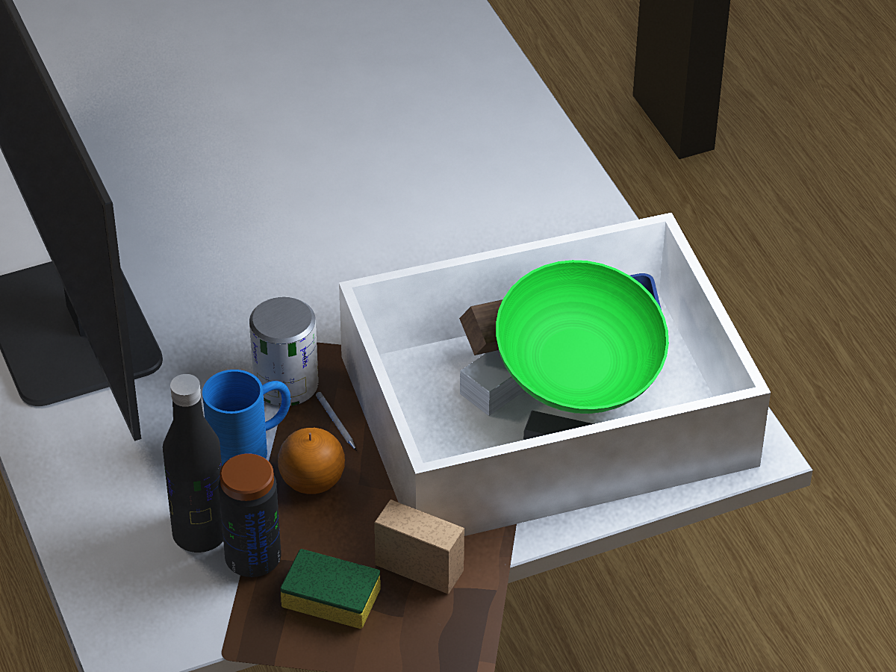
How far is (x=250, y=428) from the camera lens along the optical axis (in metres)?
2.73

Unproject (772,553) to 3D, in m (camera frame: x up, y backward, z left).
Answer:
(-0.316, -3.640, -0.471)

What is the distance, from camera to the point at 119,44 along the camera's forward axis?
3.31 m

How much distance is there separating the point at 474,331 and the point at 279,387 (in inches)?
9.15

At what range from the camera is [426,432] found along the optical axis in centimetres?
281.8

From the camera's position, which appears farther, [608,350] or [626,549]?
[626,549]

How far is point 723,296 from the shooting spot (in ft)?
13.17

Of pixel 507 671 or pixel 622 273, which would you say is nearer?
pixel 622 273

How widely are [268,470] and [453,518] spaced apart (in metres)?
0.22

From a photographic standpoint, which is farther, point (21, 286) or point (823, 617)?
point (823, 617)

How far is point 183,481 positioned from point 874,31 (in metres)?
2.26

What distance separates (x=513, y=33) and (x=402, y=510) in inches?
78.15

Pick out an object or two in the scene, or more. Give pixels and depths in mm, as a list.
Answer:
- bowl (582,336): 2807 mm
- bottle (193,470): 2604 mm

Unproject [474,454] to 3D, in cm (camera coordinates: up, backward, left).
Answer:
(-12.5, -263.8, -2.8)

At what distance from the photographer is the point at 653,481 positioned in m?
2.75

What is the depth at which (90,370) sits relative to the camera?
113.15 inches

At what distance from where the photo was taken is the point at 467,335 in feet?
9.30

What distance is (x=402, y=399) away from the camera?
2.85 m
